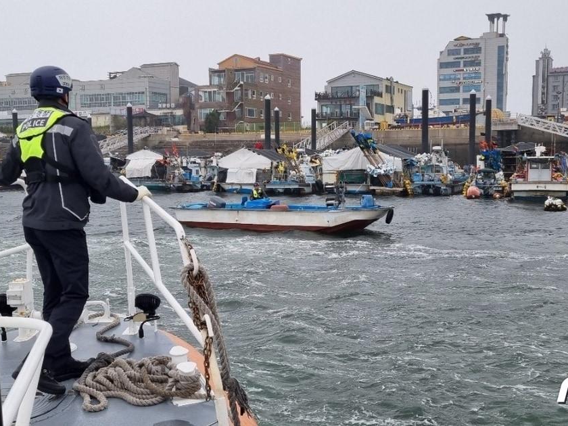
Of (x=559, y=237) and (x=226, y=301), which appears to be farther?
(x=559, y=237)

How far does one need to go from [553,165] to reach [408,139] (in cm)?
2122

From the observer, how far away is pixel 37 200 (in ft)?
10.6

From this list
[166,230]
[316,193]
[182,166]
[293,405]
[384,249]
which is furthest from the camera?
[182,166]

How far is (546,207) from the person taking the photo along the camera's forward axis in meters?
27.5

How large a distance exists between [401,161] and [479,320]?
32.6 m

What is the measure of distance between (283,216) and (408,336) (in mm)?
11768

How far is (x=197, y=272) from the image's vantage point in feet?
8.47

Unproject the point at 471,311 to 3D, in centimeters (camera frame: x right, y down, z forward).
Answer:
(298, 156, 1025)

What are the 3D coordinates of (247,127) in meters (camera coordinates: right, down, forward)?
(-3.94, -9.31, 70.17)

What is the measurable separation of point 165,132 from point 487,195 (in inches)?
1666

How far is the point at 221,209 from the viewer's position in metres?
21.4

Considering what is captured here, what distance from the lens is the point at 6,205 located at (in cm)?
3235

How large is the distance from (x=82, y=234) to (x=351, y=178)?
3624cm

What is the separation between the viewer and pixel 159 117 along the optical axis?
78874 mm

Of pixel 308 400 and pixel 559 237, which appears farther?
pixel 559 237

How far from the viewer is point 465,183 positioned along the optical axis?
123 ft

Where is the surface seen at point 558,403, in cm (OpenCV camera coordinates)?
(276, 192, 652)

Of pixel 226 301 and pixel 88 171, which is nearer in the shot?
pixel 88 171

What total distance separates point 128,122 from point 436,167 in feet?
86.3

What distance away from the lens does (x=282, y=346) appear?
845cm

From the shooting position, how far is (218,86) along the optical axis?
76405 millimetres

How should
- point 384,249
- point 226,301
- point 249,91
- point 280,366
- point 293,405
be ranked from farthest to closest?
point 249,91, point 384,249, point 226,301, point 280,366, point 293,405
